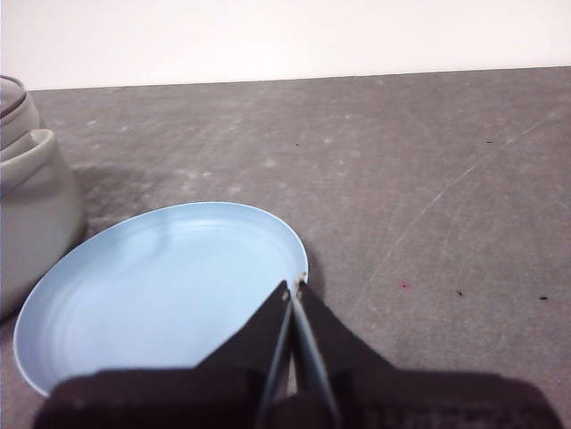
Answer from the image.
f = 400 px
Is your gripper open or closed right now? It looks closed.
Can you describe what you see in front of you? I see a light blue plate on a worn grey-brown surface, with part of a pale rounded container at the left and my dark gripper at the bottom.
Give the depth of the point at (380, 88) relative to the camera. In centimetres, please. Just the number. 65.5
distance from camera to the point at (246, 290) in centimetres? Just the number. 30.1
For this image, is the point at (90, 346) less than 10 cm away from the camera? Answer yes or no. no
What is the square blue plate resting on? The plate is round, on a grey-brown surface.
Is it the point at (254, 134) or the blue plate located at (161, 286) that's farther from the camera? point at (254, 134)
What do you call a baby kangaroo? A joey.
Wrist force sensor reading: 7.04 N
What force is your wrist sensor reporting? My wrist sensor is reporting 7.04 N.
